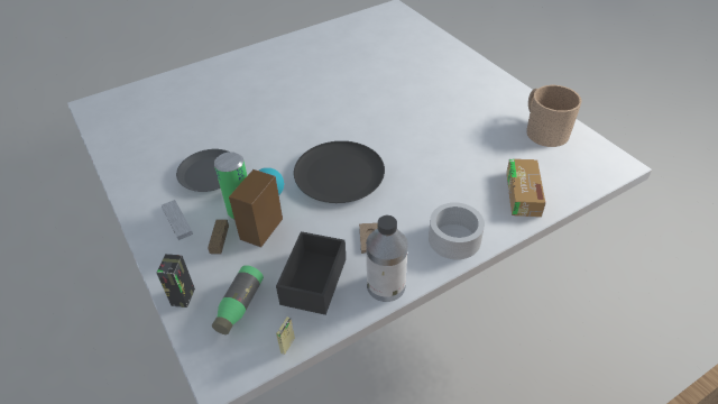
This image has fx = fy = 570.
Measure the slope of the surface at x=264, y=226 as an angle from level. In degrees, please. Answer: 90 degrees
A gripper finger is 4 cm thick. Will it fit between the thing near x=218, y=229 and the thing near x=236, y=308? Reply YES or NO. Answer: YES
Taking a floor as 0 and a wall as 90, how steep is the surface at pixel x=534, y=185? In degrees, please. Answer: 0 degrees
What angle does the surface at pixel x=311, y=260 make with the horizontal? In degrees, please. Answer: 0 degrees
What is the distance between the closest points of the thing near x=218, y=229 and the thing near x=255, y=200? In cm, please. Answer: 3 cm
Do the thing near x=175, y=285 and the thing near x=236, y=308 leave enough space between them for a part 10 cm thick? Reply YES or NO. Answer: NO
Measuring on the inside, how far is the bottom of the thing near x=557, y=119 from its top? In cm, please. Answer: 9 cm
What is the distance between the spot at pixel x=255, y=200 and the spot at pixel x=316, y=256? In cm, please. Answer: 15 cm
